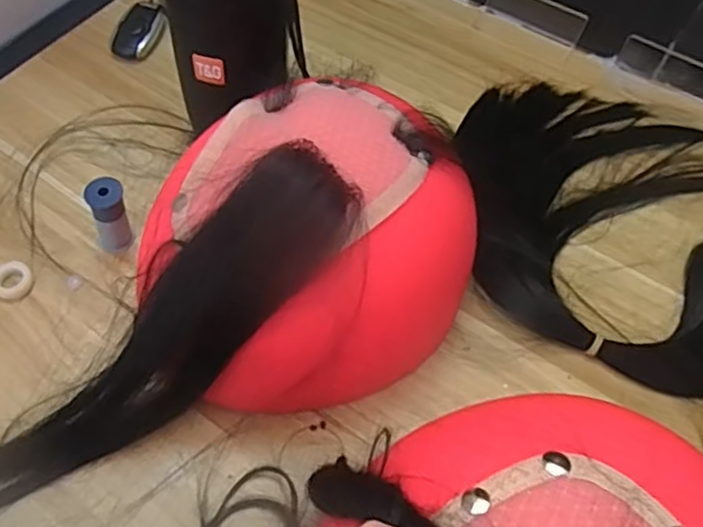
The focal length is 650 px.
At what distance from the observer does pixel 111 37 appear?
0.486 m

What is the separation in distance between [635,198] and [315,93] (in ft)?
0.858

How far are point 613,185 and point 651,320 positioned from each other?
105 millimetres

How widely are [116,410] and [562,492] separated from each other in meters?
0.201

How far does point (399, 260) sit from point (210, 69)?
163mm

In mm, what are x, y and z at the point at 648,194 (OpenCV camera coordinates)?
(204, -50, 482)

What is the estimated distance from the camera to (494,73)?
1.728ft

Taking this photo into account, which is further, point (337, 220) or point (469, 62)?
point (469, 62)

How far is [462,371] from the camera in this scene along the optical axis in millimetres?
389

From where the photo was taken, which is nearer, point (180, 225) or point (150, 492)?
point (180, 225)

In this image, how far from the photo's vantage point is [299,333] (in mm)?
294

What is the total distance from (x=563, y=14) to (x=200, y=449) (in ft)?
1.424

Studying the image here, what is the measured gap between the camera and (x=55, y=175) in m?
0.427

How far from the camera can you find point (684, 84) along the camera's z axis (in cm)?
52.9

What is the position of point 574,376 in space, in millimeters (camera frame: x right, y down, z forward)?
(122, 61, 392)

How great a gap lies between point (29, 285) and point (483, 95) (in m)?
0.353

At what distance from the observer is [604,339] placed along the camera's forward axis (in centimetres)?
40.1

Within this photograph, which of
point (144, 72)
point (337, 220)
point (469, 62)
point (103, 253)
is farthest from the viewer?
point (469, 62)

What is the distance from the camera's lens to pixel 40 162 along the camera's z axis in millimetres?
427

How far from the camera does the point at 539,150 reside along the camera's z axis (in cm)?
48.6

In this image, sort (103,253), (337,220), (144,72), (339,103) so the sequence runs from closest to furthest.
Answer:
(337,220), (339,103), (103,253), (144,72)

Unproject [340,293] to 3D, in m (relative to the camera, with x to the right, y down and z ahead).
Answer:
(-0.006, 0.012, 0.289)

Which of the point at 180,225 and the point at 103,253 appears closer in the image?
the point at 180,225
